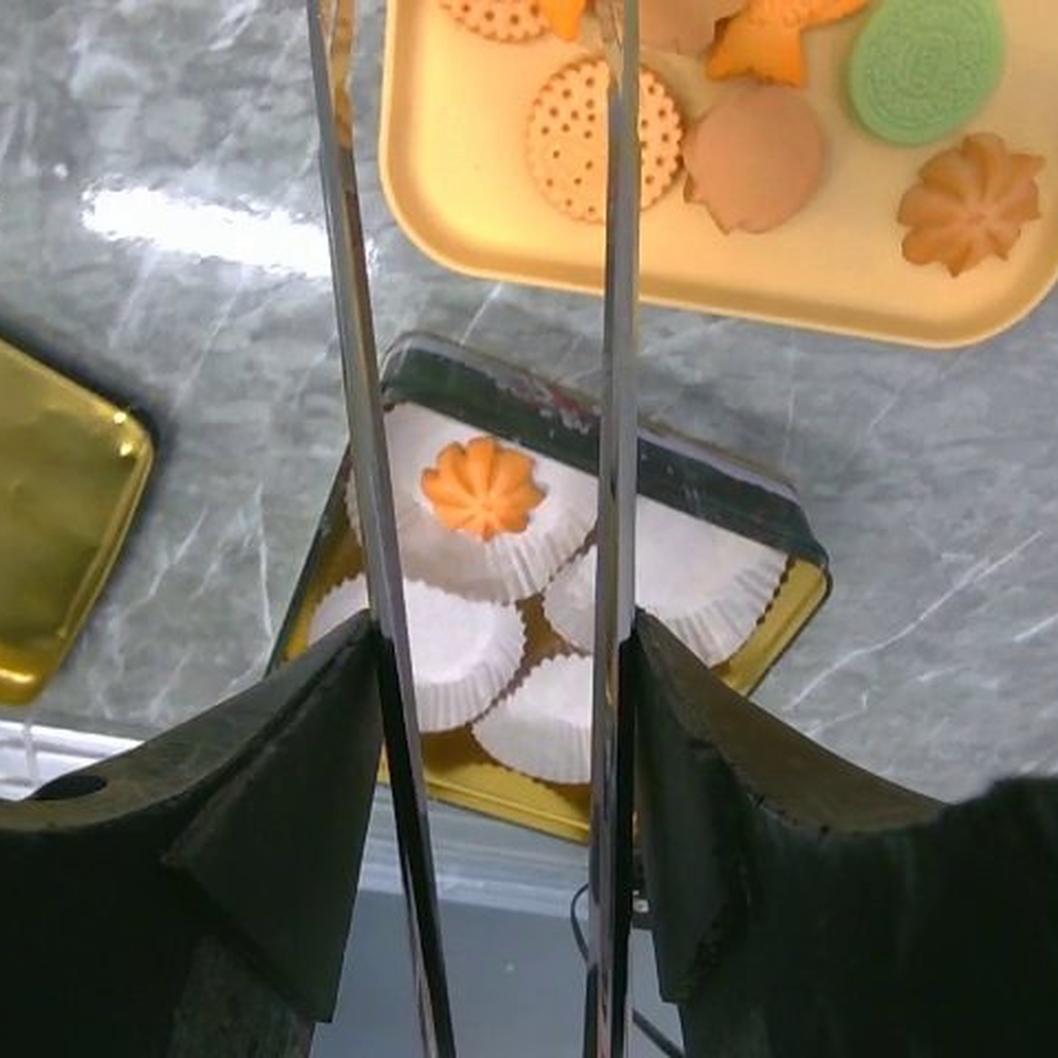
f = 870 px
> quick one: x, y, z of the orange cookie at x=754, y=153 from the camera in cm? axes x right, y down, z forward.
(6.6, -11.1, 25.7)
